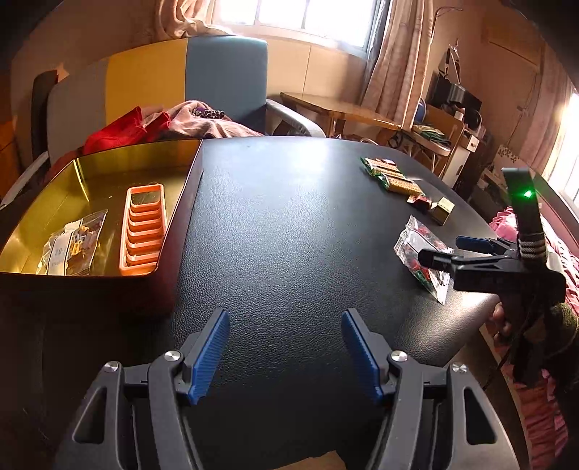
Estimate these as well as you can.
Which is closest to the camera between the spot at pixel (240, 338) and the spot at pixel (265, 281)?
spot at pixel (240, 338)

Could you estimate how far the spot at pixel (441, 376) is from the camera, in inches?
2.5

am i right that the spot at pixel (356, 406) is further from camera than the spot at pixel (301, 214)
no

